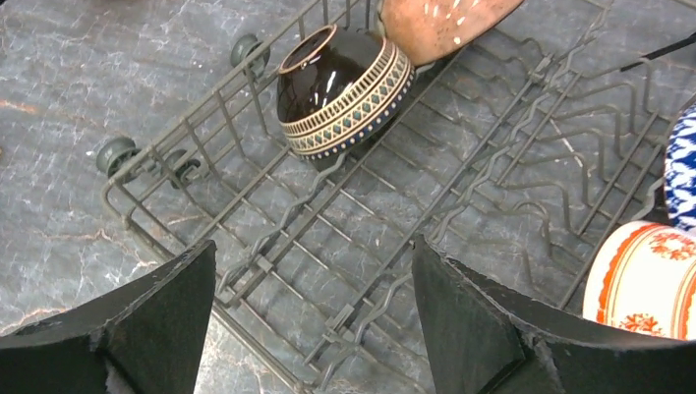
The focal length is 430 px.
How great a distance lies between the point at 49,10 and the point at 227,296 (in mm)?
383

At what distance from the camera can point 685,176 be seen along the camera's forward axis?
28.2 centimetres

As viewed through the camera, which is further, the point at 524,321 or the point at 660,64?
the point at 660,64

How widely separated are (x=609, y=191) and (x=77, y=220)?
17.16 inches

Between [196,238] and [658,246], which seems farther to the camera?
[196,238]

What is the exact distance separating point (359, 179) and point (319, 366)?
0.15m

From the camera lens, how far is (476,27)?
0.30 m

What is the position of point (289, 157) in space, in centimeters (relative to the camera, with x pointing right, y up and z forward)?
(-5.1, 3.4, 36.8)

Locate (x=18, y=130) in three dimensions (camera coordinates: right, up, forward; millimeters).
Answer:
(-310, 63, 376)

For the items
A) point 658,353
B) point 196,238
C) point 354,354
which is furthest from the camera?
point 196,238

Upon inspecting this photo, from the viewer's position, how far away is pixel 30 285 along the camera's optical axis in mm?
317

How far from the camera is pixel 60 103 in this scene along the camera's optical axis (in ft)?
1.28

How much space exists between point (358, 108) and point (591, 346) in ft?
0.78

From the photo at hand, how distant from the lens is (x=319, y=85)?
282 millimetres

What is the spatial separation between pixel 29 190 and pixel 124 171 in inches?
6.68

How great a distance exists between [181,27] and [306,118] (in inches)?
9.28

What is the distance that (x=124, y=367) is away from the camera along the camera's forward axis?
7.5cm

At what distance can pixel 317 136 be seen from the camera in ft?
0.96

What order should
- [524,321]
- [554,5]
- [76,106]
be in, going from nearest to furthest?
[524,321] < [76,106] < [554,5]

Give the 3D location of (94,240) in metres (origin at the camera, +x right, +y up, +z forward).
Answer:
(-0.208, -0.036, 0.334)

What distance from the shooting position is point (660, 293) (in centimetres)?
23.4

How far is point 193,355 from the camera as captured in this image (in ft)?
0.38
